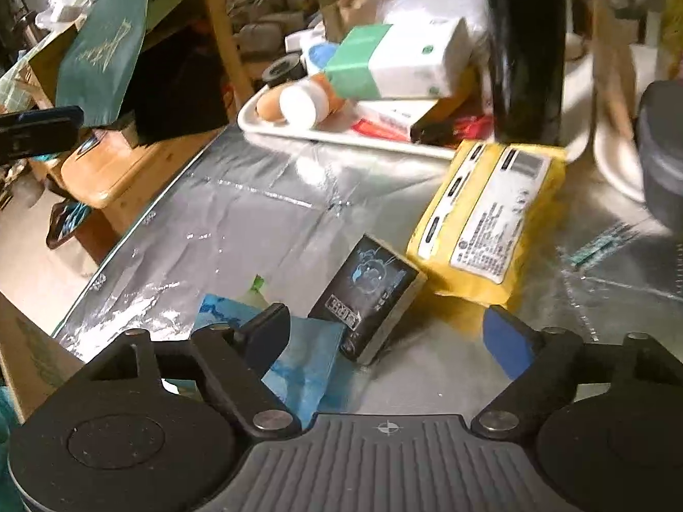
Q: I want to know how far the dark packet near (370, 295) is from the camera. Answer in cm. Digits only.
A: 23.6
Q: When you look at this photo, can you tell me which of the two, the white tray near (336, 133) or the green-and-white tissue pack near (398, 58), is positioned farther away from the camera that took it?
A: white tray
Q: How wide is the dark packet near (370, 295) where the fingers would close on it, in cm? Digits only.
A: 5.2
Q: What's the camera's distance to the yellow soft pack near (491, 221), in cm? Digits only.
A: 24.6
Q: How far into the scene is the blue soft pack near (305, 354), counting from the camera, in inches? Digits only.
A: 8.9
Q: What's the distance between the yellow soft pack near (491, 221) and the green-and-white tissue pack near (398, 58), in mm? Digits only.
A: 181
